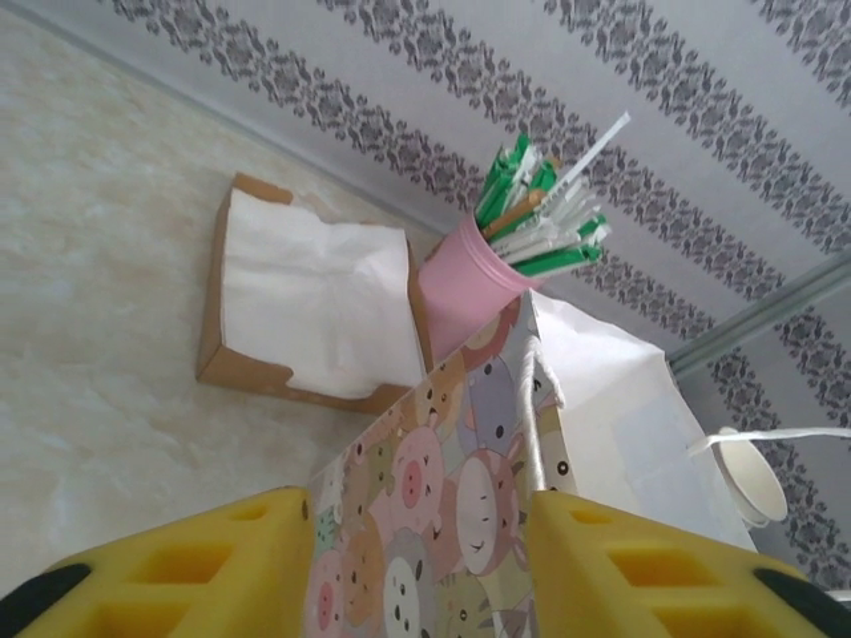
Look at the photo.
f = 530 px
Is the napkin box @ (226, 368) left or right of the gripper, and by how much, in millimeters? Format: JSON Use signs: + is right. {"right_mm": -152}
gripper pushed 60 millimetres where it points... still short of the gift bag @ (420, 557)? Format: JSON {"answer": true}
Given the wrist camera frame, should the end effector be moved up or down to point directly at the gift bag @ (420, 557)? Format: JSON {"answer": "down"}
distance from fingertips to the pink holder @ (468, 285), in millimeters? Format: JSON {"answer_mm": 445}
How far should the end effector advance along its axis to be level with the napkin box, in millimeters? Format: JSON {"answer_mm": 283}
